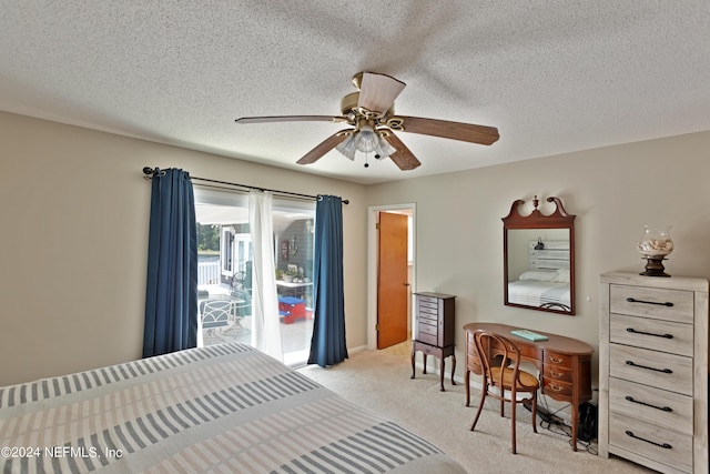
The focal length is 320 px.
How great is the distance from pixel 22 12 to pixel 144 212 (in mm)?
1732

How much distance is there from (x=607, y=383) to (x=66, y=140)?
440 centimetres

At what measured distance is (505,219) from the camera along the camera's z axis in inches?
133

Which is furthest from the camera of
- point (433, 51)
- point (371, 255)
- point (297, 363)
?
point (371, 255)

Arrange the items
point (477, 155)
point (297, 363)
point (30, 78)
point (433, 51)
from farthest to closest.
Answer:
1. point (297, 363)
2. point (477, 155)
3. point (30, 78)
4. point (433, 51)

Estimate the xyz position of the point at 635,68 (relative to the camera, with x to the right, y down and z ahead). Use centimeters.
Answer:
(139, -84, 161)

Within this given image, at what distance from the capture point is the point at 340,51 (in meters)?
1.50

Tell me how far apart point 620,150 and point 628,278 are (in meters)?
1.13

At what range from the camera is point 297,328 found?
4.12 m

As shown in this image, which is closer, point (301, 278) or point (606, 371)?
point (606, 371)

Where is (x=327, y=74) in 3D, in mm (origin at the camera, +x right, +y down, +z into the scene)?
(-143, -852, 1705)

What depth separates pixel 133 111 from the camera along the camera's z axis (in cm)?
219

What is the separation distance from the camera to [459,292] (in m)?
3.78

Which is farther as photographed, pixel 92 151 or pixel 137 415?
pixel 92 151

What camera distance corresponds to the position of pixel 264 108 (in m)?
2.11

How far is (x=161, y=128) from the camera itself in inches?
98.2

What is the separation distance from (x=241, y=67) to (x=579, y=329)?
11.0ft

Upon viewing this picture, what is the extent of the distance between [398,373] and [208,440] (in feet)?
9.53

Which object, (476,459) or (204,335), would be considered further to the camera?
(204,335)

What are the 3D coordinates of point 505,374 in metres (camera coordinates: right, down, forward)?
(1.23, 1.13, 2.66)

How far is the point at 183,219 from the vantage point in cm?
289

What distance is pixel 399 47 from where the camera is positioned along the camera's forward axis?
4.76 ft

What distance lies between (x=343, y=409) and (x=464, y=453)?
4.69ft
